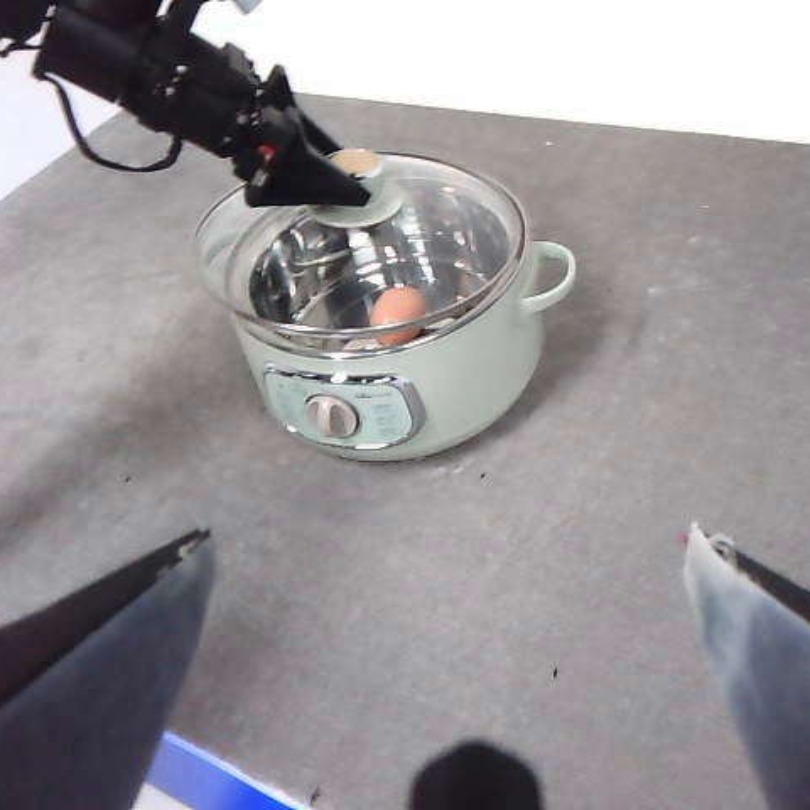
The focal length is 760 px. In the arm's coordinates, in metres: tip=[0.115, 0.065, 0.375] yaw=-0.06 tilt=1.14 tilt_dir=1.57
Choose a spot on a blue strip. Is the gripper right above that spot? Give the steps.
Blue strip: at (218, 768)
Spot straight below the gripper: below the image
Error right in the image ≈ -0.188 m
Error up in the image ≈ 0.089 m
Image right, in the arm's axes = (cos(yaw), sin(yaw)) = (cos(-0.06), sin(-0.06)) = (0.998, -0.060)
Image up, in the arm's axes = (-sin(yaw), cos(yaw)) = (0.060, 0.998)
Move = error right × image right + error up × image up = -0.188 × (0.998, -0.060) + 0.089 × (0.060, 0.998) = (-0.182, 0.100) m
New position = tip + move = (0.115, 0.065) + (-0.182, 0.100) = (-0.067, 0.165) m
Length of the move = √((-0.182)² + 0.100²) = 0.208 m
Lined up (within 0.02 m)? 0.208 ≥ 0.02, so no
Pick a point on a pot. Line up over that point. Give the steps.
Pot: at (469, 397)
Spot straight below the gripper: below the image
Error right in the image ≈ -0.026 m
Error up in the image ≈ 0.311 m
Image right, in the arm's axes = (cos(yaw), sin(yaw)) = (cos(-0.06), sin(-0.06)) = (0.998, -0.060)
Image up, in the arm's axes = (-sin(yaw), cos(yaw)) = (0.060, 0.998)
Move = error right × image right + error up × image up = -0.026 × (0.998, -0.060) + 0.311 × (0.060, 0.998) = (-0.007, 0.312) m
New position = tip + move = (0.115, 0.065) + (-0.007, 0.312) = (0.108, 0.377) m
Length of the move = √((-0.007)² + 0.312²) = 0.312 m
Lined up before the move (within 0.02 m)? 0.312 ≥ 0.02, so no
